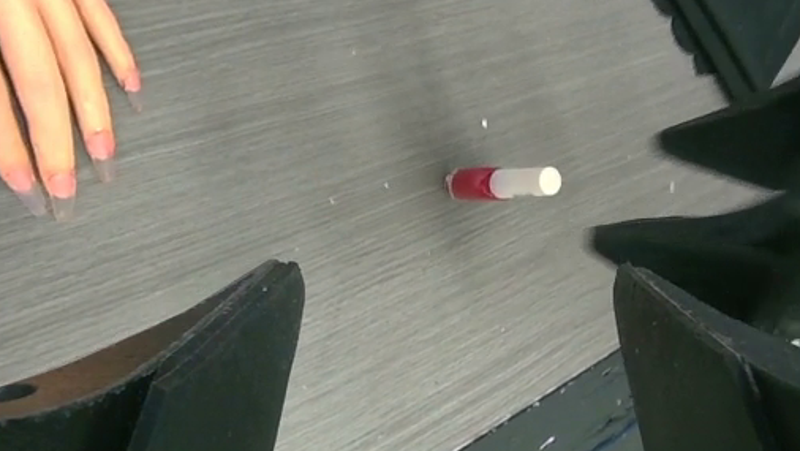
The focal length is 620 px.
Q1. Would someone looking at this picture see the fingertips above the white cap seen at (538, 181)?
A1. No.

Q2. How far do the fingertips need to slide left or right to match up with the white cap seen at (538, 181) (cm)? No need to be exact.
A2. Roughly 4 centimetres to the right for the white cap seen at (538, 181).

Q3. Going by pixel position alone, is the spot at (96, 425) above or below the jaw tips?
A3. In the image, the spot at (96, 425) is below the jaw tips.

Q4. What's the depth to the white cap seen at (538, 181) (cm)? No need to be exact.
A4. Roughly 32 centimetres from the viewpoint.

